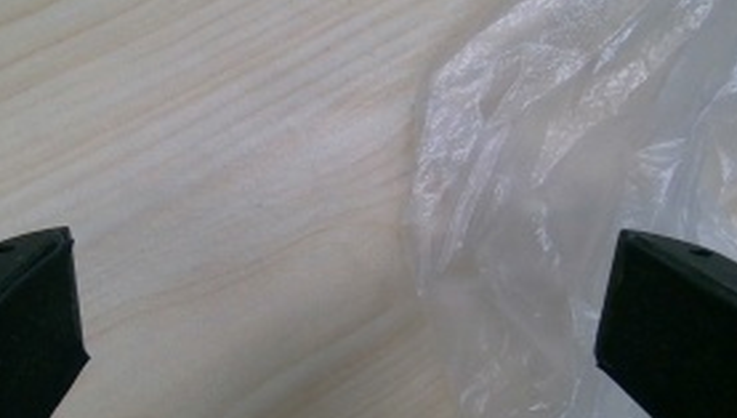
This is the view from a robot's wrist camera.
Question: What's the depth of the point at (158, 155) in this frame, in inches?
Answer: 6.5 inches

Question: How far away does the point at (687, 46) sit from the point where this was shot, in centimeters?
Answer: 19.0 centimeters

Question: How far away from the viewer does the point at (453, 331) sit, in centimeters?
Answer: 15.9 centimeters

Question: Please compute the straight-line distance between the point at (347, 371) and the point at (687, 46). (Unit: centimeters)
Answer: 14.1 centimeters

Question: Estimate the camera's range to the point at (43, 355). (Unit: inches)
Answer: 3.0 inches

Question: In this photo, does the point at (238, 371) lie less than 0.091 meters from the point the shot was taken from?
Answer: no

